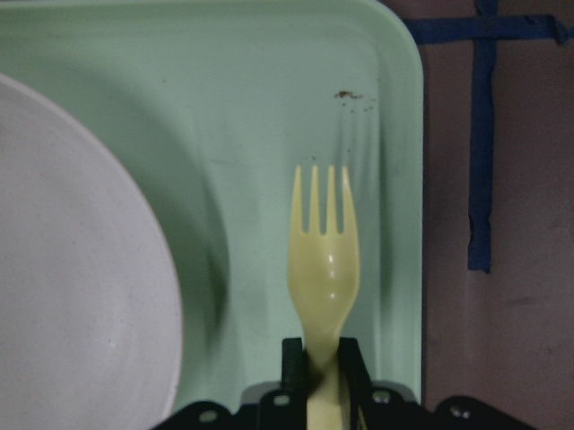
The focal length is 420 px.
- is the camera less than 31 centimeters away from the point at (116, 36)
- Yes
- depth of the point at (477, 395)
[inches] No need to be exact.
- 7 inches
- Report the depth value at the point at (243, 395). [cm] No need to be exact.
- 12 centimeters
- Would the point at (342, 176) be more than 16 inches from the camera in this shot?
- No
